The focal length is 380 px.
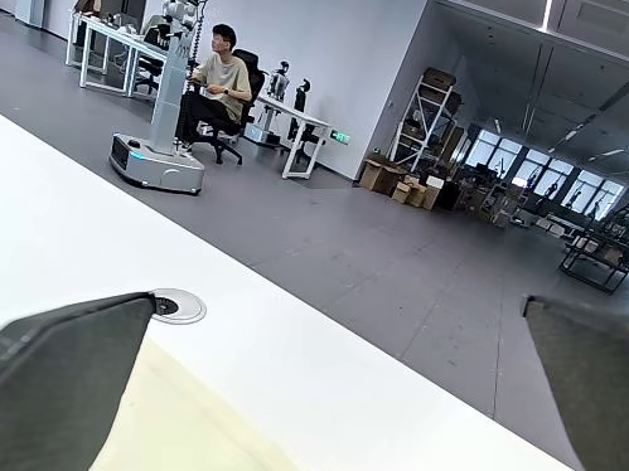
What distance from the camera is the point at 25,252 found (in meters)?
0.375

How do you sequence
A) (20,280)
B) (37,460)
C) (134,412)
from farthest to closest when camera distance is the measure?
1. (20,280)
2. (134,412)
3. (37,460)

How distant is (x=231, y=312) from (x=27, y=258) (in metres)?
0.186

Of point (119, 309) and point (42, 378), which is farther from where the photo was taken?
point (119, 309)

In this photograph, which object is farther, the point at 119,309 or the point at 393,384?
the point at 393,384

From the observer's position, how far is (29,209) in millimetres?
450

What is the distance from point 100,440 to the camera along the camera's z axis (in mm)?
71

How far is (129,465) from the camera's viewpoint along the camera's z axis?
0.215m

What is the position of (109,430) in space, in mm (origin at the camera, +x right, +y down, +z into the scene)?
(-40, 38, 75)

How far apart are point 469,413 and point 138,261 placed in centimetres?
38.4

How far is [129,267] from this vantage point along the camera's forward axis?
1.344 ft

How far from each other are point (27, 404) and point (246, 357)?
0.964 feet

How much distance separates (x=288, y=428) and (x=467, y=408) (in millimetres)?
204

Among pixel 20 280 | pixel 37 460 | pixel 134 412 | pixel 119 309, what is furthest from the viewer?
pixel 20 280

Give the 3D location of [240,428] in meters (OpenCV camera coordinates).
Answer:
(-0.053, 0.137, 0.263)

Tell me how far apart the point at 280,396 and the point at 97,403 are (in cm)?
25.5

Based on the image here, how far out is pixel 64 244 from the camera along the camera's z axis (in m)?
0.409

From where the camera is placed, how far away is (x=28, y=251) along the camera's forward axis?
379 millimetres

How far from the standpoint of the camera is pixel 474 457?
307mm

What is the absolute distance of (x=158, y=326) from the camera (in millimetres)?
337

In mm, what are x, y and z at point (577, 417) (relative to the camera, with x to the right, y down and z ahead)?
(50, 35, 66)

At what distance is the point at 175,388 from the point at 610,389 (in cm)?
28.1
